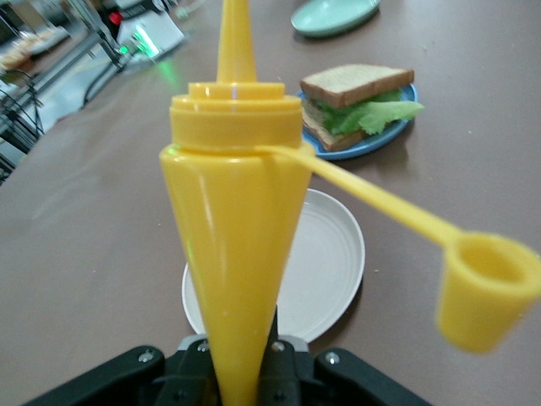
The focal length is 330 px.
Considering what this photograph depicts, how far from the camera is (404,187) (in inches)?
14.46

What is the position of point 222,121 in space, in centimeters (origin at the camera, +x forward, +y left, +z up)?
(8.6, 1.3, 2.2)

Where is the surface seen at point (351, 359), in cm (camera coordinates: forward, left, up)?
(10.9, -2.6, -5.2)

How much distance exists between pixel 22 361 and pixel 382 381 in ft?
1.56

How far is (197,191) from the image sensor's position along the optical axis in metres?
0.09

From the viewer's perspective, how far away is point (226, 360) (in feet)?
0.35

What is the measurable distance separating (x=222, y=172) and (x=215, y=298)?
0.04 meters

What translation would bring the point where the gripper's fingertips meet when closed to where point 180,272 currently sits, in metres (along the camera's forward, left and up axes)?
(0.238, 0.102, -0.024)

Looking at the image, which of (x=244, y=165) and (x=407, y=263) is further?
(x=407, y=263)

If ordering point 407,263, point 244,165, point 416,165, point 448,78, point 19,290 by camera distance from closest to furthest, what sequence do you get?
point 244,165 < point 407,263 < point 416,165 < point 448,78 < point 19,290

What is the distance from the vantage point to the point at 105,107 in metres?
0.83

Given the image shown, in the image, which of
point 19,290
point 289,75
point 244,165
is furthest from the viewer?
point 289,75

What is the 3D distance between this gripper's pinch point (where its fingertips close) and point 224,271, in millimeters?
79

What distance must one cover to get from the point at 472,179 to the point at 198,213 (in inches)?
13.54

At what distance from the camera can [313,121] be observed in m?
0.46

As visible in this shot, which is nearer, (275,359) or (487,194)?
(275,359)

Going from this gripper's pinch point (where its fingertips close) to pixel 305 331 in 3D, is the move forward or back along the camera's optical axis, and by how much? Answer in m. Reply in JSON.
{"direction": "forward", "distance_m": 0.129}

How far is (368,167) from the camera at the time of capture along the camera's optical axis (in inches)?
15.92

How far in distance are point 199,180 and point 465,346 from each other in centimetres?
8.8

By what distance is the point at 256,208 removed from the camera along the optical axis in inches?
3.56

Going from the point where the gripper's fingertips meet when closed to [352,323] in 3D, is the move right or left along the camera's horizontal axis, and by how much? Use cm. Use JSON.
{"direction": "right", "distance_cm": 8.2}

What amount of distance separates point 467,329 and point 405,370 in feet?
0.67

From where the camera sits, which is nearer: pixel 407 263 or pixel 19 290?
pixel 407 263

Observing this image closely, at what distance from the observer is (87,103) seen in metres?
0.90

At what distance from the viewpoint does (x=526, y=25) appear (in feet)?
1.54

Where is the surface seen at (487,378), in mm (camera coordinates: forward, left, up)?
(237, -157, -127)

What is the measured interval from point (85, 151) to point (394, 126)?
25.04 inches
